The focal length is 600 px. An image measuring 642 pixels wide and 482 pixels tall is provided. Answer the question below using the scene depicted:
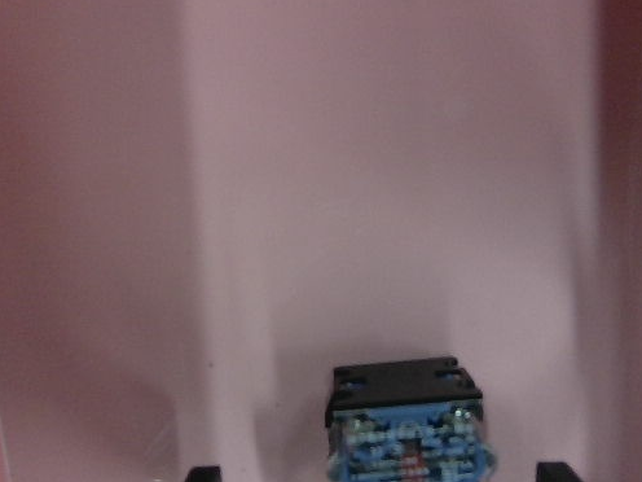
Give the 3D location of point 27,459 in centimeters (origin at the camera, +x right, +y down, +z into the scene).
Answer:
(-7.7, 5.8, 15.7)

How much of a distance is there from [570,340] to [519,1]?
0.083 metres

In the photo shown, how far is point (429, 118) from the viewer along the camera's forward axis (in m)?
0.144

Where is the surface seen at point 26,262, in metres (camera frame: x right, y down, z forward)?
(-0.073, 0.005, 0.149)

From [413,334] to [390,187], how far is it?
3.8 cm

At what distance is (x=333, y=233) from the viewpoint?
14.8 centimetres

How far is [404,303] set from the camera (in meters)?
0.150

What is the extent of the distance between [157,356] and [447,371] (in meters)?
0.072

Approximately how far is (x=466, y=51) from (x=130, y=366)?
113 millimetres

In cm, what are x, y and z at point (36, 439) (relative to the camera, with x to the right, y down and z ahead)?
(-7.4, 5.2, 15.6)

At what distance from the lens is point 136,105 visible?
14.3 cm

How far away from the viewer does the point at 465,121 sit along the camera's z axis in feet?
0.471

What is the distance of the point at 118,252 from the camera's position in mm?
148

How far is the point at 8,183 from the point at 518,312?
0.423 ft

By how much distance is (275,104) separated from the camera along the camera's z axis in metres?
0.143

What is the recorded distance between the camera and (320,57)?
0.466 feet

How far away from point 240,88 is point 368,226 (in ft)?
0.146

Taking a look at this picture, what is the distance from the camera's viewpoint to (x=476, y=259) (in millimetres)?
148
